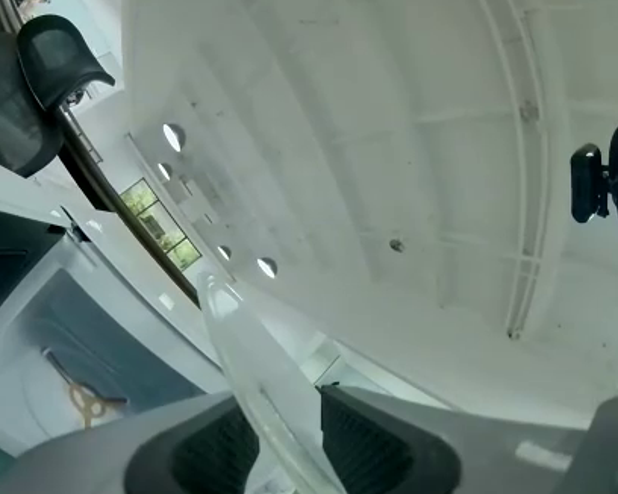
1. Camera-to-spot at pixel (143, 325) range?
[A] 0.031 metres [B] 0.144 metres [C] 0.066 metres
[B]
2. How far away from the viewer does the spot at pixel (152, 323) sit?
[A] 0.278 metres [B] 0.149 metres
[B]
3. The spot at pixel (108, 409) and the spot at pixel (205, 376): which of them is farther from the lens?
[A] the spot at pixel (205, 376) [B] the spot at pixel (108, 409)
[B]
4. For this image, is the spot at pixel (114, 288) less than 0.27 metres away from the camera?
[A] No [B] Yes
[B]
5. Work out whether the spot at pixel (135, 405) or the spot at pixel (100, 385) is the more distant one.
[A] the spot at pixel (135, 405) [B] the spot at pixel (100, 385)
[A]
